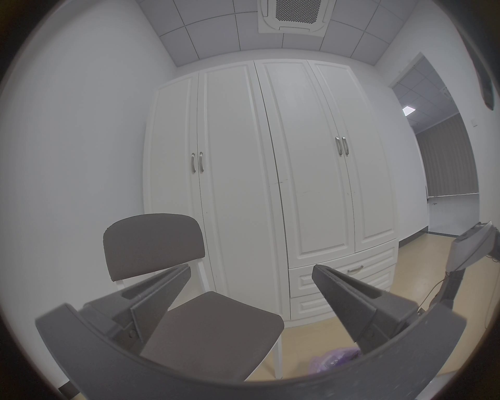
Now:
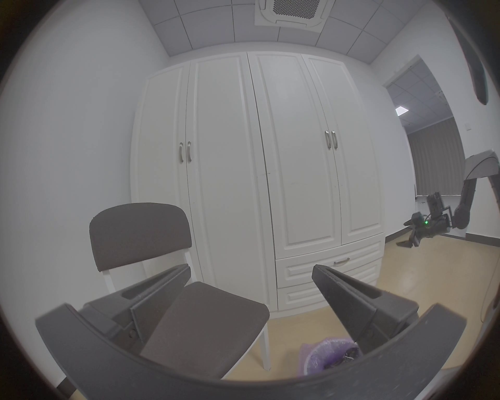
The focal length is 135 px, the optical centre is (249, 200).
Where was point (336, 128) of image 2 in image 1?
[346, 133]
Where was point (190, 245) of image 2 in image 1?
[203, 255]
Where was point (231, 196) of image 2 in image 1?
[244, 206]
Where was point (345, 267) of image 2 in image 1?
[359, 275]
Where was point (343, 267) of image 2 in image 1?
[357, 275]
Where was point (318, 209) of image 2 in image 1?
[331, 217]
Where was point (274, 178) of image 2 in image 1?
[286, 187]
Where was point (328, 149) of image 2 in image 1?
[339, 155]
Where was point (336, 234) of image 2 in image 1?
[349, 242]
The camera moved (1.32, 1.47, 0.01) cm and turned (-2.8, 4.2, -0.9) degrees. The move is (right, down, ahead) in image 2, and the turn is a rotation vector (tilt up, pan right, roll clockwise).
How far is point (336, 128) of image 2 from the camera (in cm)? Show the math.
Same point in image 1: (346, 133)
Lens distortion: too large to triangulate
Estimated depth ≈ 65.2 cm
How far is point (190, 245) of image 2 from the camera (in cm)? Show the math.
Same point in image 1: (203, 255)
Lens distortion: too large to triangulate
Estimated depth ≈ 54.9 cm
